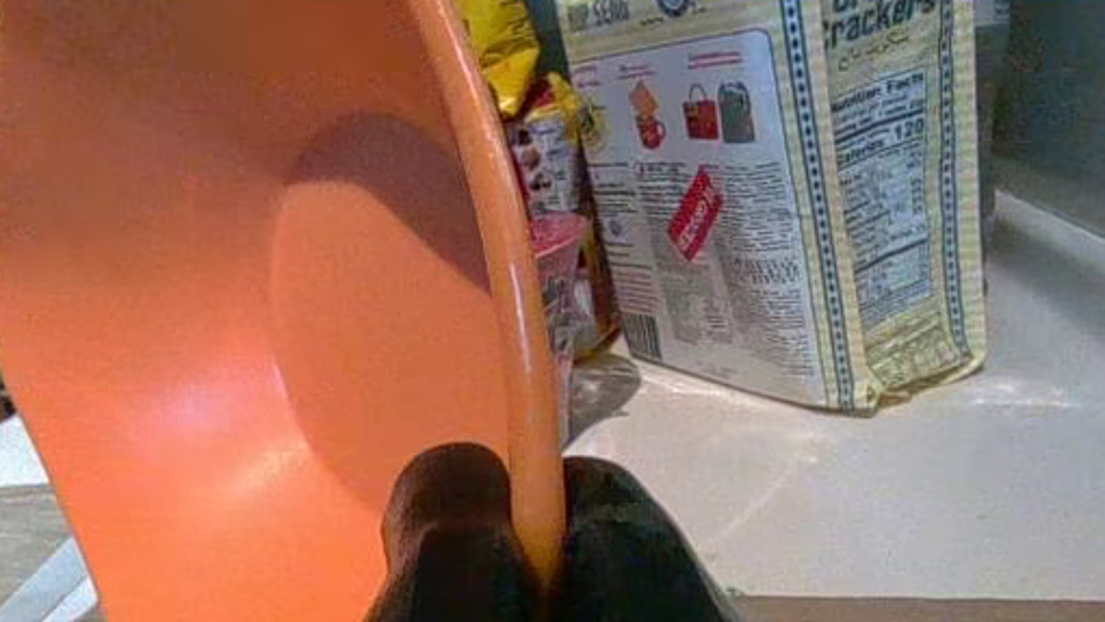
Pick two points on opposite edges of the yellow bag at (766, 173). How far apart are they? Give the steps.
Actual size ≈ 15.1 cm
Opposite edges: (588, 173), (984, 173)
Apparent size = 984 − 588 = 396 px
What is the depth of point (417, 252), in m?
0.160
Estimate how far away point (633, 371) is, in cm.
39.5
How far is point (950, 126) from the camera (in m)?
0.299
